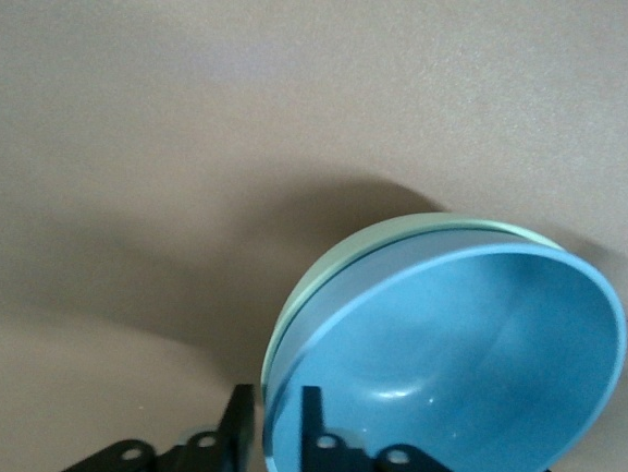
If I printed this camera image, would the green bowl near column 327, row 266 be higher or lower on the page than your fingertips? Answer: Higher.
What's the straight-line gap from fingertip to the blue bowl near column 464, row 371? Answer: Around 93 millimetres.
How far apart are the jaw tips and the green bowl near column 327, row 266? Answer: Around 70 millimetres.
